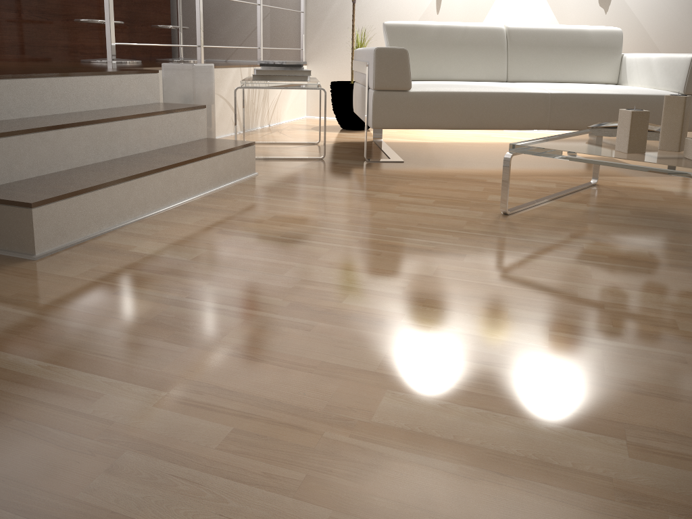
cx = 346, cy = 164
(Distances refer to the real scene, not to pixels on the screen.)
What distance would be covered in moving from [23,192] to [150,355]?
2.70 ft

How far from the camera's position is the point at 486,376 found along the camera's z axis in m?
1.03

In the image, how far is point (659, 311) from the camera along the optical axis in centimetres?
131

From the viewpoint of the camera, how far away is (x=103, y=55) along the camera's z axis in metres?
4.51

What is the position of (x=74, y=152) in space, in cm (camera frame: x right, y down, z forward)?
(-91, -4, 198)

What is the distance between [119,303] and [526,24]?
2974 millimetres

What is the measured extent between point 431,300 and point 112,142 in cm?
137

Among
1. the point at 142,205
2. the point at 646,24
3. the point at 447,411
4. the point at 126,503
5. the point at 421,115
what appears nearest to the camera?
the point at 126,503

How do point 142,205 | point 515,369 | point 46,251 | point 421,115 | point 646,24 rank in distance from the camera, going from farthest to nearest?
point 646,24 → point 421,115 → point 142,205 → point 46,251 → point 515,369

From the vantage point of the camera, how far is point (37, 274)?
1.45 meters

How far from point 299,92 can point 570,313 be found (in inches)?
150

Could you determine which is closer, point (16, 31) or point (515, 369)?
point (515, 369)

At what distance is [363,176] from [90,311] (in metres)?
1.57

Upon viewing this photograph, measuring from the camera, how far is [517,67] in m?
3.49

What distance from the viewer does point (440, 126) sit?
2.89 m

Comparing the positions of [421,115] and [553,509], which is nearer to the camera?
[553,509]

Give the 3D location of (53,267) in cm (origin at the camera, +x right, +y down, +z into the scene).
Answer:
(-74, 26, 150)

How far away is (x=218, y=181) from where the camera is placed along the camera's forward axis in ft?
7.80

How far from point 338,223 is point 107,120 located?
91cm

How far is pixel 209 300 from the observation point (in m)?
1.32

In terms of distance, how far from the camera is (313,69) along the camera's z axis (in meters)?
4.94

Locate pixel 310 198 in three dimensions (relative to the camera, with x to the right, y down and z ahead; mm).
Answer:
(-135, 128, 2256)
